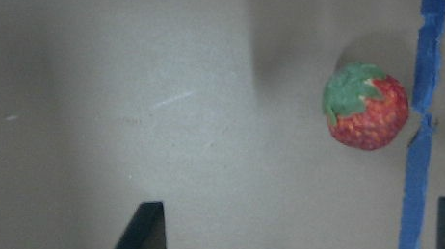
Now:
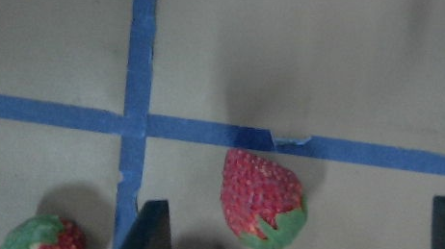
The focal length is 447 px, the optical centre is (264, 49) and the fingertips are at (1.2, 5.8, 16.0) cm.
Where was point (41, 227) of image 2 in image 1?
[366, 66]
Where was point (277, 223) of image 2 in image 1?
out of view
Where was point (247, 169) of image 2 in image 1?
out of view
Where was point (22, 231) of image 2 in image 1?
[347, 73]
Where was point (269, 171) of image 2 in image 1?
out of view
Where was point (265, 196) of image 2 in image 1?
out of view
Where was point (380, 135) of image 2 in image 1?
out of view
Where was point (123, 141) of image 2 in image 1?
out of view
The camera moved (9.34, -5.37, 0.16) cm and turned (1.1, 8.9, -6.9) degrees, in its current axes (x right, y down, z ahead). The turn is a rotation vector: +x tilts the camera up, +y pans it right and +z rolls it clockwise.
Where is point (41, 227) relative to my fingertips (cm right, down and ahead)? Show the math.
Same point in image 1: (366, 66)
Lens distortion: small
Without the rotation = (366, 66) rotated by (-1.1, -8.9, 6.9) degrees = (292, 82)
Disparity in x = 292 - 41 = 251 px
Pixels from centre = 292 - 264 = 28 px
Depth = (focal length × move right - pixels from centre × move ahead) / disparity = (447 × 9.34 - 28 × 0.16) / 251 = (4174.98 - 4.48) / 251 = 4170.5 / 251 = 16.6 cm
Right of the camera = (x - centre x) × depth / focal length = (41 - 264) × 16.6 / 447 = -8.3 cm
Down from the camera = (y - centre y) × depth / focal length = (227 - 49) × 16.6 / 447 = 6.6 cm
From the fingertips = (right, down, depth) - fingertips = (-8.3, 6.6, 16.6) - (1.2, 5.8, 16.0) = (-9.5, 0.8, 0.6) cm
Between the fingers? no
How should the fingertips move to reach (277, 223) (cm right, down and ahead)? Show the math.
Same point in image 1: out of view, so can't triangulate
Depth by eye ≈ 15.5 cm
Right of the camera = (x - centre x) × depth / focal length = (277 - 264) × 15.5 / 447 = 0.5 cm
Down from the camera = (y - centre y) × depth / focal length = (223 - 49) × 15.5 / 447 = 6.0 cm
From the fingertips = (right, down, depth) - fingertips = (0.5, 6.0, 15.5) - (1.2, 5.8, 16.0) = (-0.7, 0.2, -0.5) cm
Between the fingers? yes
